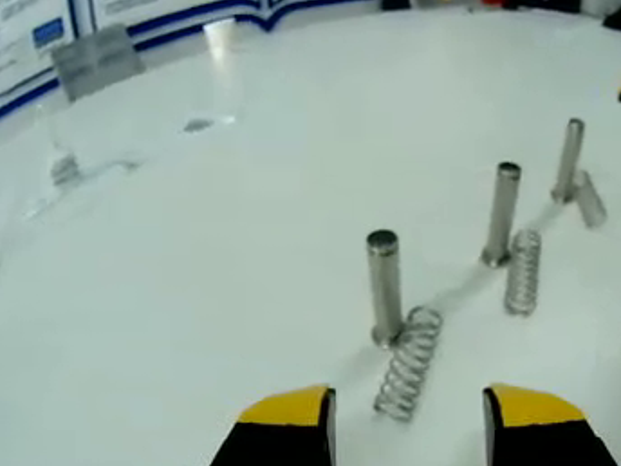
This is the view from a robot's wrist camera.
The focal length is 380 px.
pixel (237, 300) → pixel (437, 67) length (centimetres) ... 46.4
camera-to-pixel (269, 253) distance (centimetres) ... 23.1
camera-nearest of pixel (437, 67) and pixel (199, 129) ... pixel (199, 129)
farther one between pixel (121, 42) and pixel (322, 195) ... pixel (121, 42)
